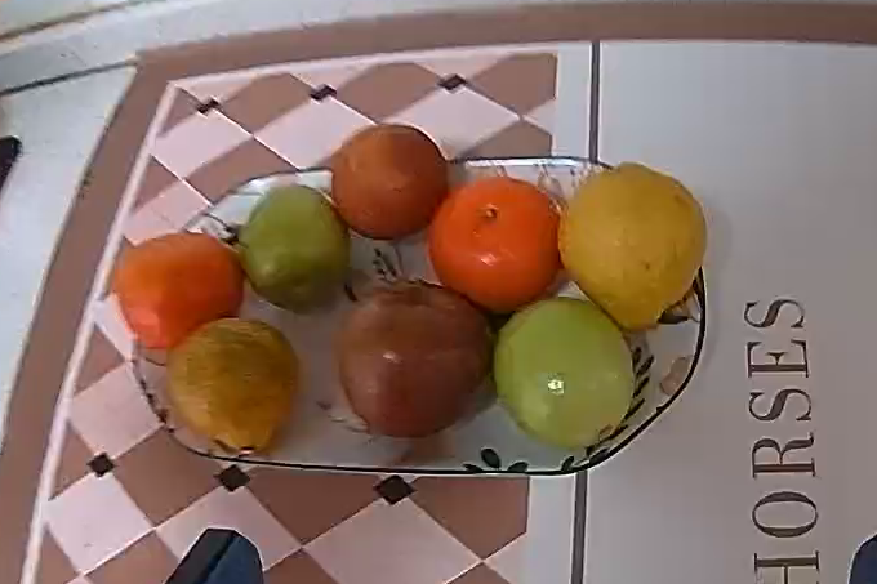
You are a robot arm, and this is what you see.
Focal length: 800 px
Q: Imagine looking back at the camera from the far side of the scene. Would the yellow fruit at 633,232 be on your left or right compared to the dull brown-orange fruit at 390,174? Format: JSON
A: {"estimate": "left"}
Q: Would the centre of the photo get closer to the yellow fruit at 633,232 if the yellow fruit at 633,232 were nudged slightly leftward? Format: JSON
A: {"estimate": "yes"}
